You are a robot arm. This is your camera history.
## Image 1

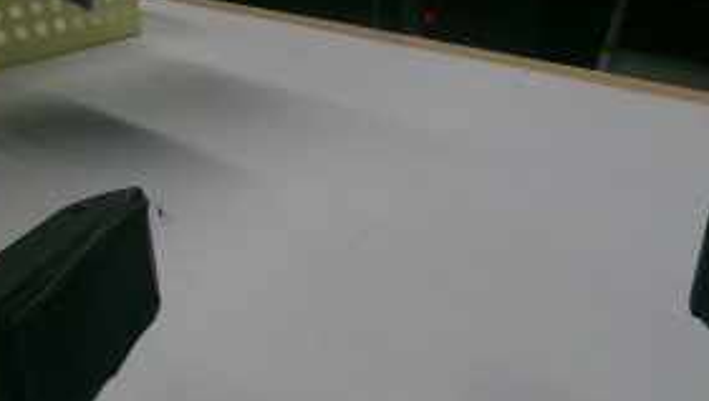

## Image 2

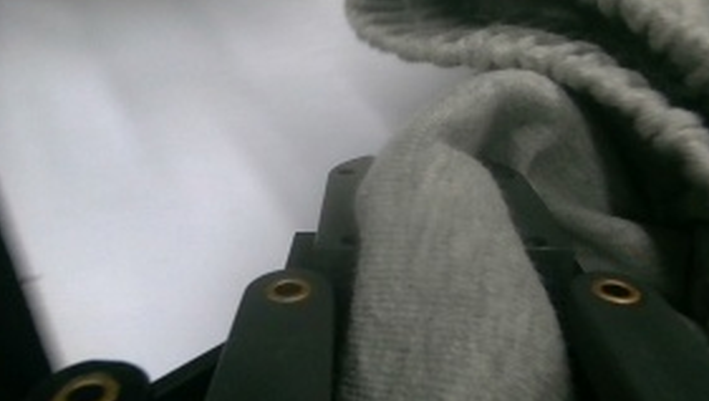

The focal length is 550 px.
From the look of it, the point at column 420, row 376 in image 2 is 6.2 centimetres from the camera.
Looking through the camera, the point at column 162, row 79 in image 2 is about 17.5 centimetres away.
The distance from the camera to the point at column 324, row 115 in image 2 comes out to 16.7 centimetres.
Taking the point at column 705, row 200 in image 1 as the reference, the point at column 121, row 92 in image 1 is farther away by 10.2 centimetres.
